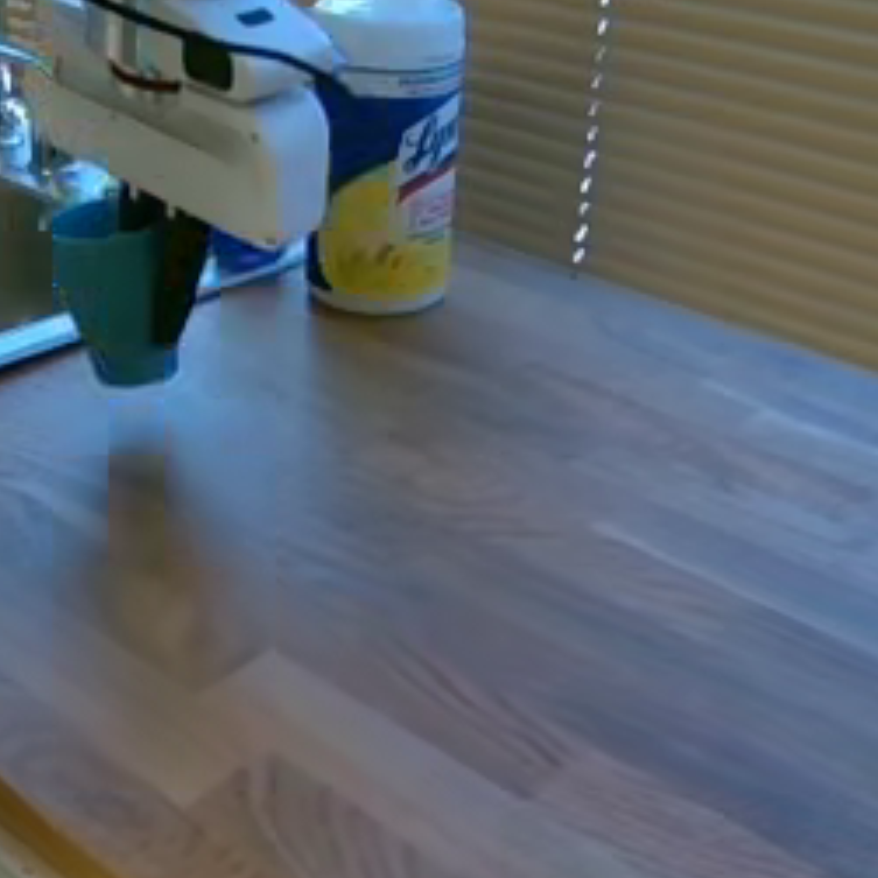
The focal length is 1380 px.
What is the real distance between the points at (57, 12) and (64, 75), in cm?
3.5
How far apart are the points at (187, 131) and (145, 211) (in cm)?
6.9
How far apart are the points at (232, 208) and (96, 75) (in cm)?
11.4
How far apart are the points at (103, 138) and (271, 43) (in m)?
0.138
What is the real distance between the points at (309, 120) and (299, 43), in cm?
3.6
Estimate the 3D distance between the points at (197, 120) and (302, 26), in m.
0.071
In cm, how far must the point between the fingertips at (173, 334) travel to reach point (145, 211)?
7.8
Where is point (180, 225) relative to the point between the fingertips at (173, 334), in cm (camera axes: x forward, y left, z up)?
-6.2, -0.8, 5.1
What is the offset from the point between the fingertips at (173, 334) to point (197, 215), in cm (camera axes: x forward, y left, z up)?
-7.0, -1.8, 5.5
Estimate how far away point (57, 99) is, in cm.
76.4
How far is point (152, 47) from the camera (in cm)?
66.1
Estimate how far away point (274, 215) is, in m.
0.681
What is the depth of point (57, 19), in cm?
73.7
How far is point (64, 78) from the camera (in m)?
0.754
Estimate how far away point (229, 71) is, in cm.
64.4
